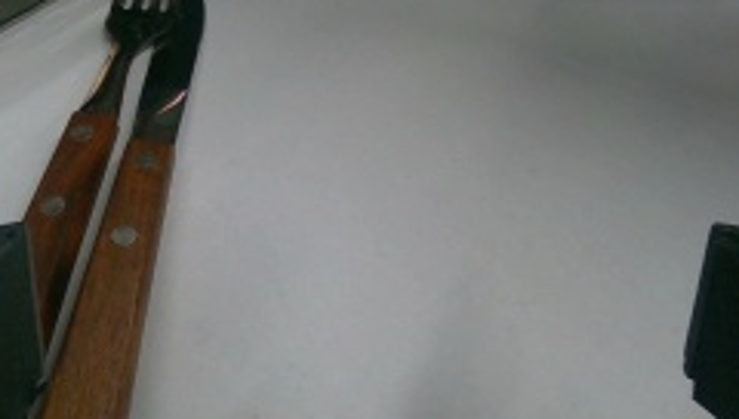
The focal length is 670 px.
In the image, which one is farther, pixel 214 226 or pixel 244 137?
pixel 244 137

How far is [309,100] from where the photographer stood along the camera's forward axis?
221 millimetres

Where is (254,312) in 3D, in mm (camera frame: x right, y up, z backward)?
(-28, -25, -161)

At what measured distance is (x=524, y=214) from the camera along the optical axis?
8.15 inches

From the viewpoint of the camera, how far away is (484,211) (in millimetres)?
204

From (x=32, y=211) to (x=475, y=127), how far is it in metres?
0.14

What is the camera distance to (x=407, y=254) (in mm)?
185

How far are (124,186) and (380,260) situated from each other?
2.75 inches

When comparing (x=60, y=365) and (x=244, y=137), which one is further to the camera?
(x=244, y=137)

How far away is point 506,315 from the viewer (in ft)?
0.59

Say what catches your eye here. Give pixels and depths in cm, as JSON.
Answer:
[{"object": "knife", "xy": [133, 248], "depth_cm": 15.2}, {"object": "fork", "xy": [112, 75], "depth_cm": 20.3}]

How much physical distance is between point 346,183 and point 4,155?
0.10 m

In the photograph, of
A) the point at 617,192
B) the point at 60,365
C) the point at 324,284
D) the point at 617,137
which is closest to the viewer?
the point at 60,365

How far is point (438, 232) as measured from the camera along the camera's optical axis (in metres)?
0.19

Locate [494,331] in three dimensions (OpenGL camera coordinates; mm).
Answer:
(31, -31, -175)

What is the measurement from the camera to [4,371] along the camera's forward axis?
0.07m

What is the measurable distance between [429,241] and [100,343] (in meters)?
0.09

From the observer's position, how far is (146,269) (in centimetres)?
14.9
